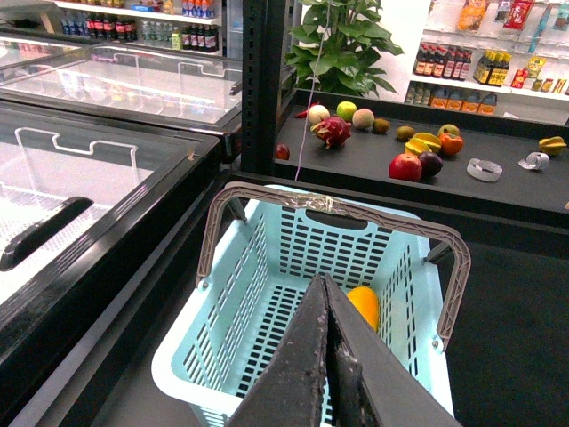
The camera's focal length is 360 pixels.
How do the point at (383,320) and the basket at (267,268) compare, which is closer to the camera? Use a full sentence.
In the depth comparison of the point at (383,320) and the basket at (267,268), the closer one is the point at (383,320).
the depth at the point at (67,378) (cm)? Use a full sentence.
The distance between the lens and the point at (67,378) is 42.6 centimeters.
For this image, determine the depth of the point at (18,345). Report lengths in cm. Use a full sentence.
Looking through the camera, the point at (18,345) is about 36.3 centimeters away.
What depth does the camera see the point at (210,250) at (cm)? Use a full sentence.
In camera coordinates, the point at (210,250) has a depth of 40.7 centimeters.
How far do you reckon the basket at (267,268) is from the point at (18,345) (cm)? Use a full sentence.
The point at (18,345) lies at a distance from the basket at (267,268) of about 40.2 centimeters.
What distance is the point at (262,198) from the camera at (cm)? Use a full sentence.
The point at (262,198) appears at a camera distance of 39.1 centimeters.
